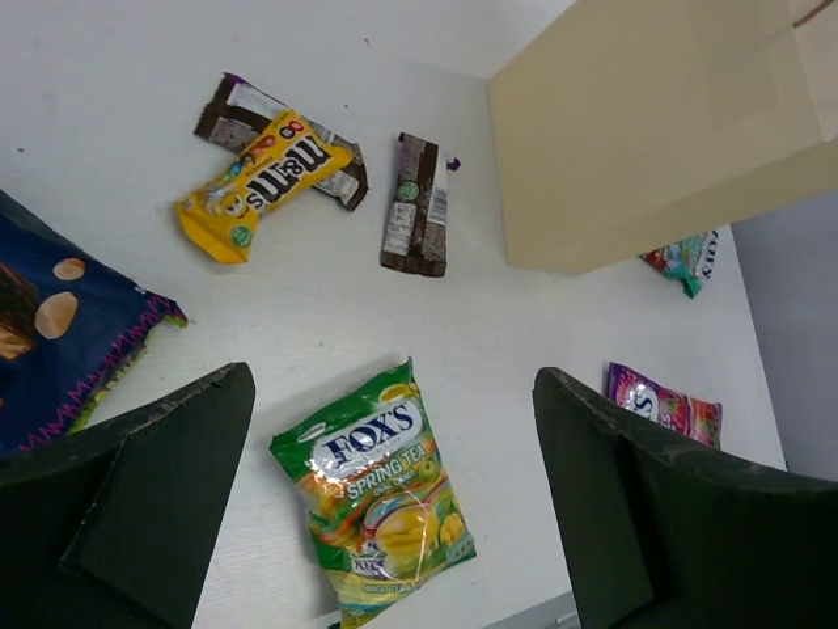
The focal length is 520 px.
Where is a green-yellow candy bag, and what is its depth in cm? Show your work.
Location: (380, 492)
Edges: (338, 399), (413, 592)
Size in pixels = sqrt((413 - 338)^2 + (592 - 399)^2) = 207 px
Real size: about 14.4 cm
Depth = focal length * real size / size in pixels = 520 * 14.4 / 207 = 36.2 cm
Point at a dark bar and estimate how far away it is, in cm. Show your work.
Location: (417, 203)
Edges: (411, 272), (432, 142)
Size in pixels = sqrt((432 - 411)^2 + (272 - 142)^2) = 132 px
Real size: about 11.8 cm
Depth = focal length * real size / size in pixels = 520 * 11.8 / 132 = 46.5 cm
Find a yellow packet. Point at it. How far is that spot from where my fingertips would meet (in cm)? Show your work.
Where the fingertips would meet: pixel (390, 377), depth: about 14.9 cm
Yellow packet: pixel (262, 177), depth: about 36.5 cm
Ahead = object depth - fingertip depth = 36.5 - 14.9 = 21.6 cm
Right of the fingertips: about -9.9 cm
Down from the fingertips: about -11.8 cm
Straight-line distance = sqrt(ahead^2 + right^2 + down^2) = sqrt(21.6^2 + (-9.9)^2 + (-11.8)^2) = 26.5 cm
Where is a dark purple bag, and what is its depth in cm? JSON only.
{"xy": [66, 328], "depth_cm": 27.4}
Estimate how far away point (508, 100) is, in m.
0.507
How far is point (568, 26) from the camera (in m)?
0.438
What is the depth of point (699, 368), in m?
0.648
